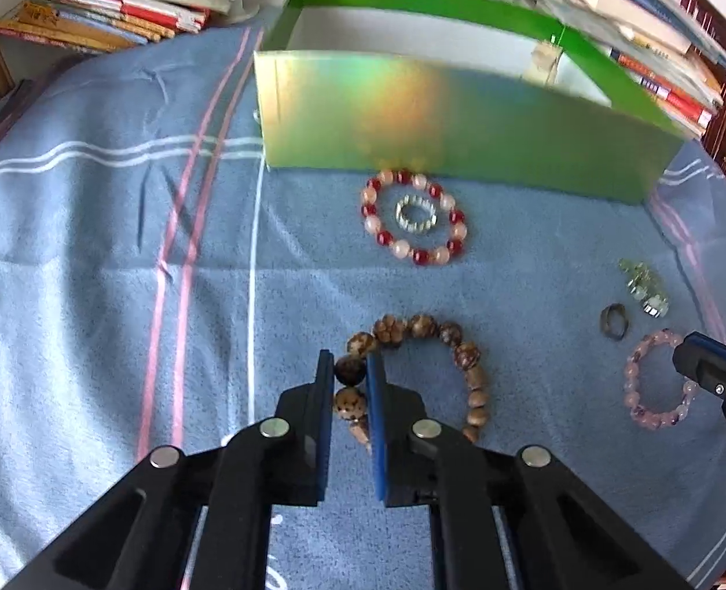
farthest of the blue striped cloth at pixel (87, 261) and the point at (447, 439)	blue striped cloth at pixel (87, 261)
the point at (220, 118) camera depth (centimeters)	21.0
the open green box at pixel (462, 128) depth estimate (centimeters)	16.3
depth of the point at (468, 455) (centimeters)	6.8
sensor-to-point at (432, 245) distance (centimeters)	17.2
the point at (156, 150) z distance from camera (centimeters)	19.0
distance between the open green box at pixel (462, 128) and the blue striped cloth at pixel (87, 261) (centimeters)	21.0
